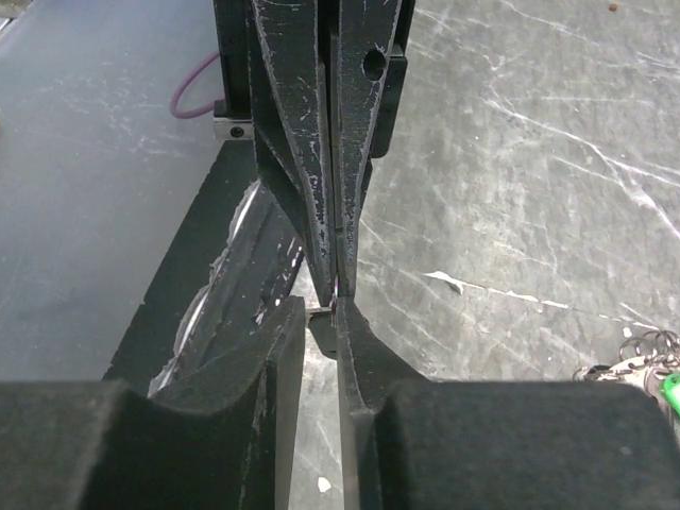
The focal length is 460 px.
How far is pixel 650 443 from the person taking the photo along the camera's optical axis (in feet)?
0.10

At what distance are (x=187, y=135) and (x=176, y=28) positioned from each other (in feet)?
0.59

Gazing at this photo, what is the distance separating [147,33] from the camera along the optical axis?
22.04 inches

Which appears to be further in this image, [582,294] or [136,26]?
[136,26]

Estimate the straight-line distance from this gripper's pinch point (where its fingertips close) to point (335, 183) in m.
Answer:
0.04

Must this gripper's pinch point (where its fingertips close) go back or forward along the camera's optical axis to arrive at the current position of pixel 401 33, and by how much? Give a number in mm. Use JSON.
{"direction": "forward", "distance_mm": 28}

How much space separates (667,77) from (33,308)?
62.6 cm

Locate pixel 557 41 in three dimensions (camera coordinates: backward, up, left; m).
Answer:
(-0.479, 0.222, -0.227)

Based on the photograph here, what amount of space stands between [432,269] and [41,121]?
0.46 meters

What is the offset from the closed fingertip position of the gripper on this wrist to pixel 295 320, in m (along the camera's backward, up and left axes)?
(0.021, 0.000, 0.005)

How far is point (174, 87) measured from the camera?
0.51 meters

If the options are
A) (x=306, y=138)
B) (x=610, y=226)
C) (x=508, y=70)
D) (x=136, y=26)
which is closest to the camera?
(x=306, y=138)

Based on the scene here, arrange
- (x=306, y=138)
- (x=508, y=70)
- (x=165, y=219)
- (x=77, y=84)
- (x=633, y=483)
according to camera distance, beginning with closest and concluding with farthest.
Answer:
(x=633, y=483), (x=306, y=138), (x=165, y=219), (x=508, y=70), (x=77, y=84)

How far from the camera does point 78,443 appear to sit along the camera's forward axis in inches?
1.21

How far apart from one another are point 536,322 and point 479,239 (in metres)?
0.08

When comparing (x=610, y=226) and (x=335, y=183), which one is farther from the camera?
(x=610, y=226)

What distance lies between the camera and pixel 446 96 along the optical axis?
18.17 inches

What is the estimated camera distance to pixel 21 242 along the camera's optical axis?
436mm

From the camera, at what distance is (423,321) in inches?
14.13

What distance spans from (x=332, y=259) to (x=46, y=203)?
422mm

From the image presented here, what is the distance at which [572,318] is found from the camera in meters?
0.35

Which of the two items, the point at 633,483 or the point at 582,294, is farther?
the point at 582,294

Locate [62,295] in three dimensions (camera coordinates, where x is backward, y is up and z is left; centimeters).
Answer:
(-40.2, -3.6, 24.6)

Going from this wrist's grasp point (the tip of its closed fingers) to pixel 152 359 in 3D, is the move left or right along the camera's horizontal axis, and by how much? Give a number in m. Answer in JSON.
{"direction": "left", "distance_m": 0.142}

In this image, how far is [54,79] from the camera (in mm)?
541

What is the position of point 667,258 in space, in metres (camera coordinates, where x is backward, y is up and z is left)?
(-0.359, -0.003, -0.256)

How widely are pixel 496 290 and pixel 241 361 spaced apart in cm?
30.7
